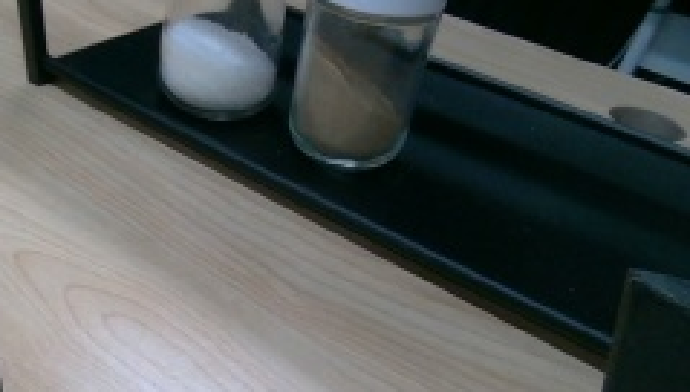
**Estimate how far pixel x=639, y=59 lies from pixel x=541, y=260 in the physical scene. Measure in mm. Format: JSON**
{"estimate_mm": 1692}

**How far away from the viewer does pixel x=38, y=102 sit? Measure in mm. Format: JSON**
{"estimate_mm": 335}

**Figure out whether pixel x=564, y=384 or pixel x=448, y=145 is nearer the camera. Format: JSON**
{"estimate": "pixel x=564, y=384"}

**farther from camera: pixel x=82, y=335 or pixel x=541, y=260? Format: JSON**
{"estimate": "pixel x=541, y=260"}

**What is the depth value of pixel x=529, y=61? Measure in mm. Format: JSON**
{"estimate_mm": 532}

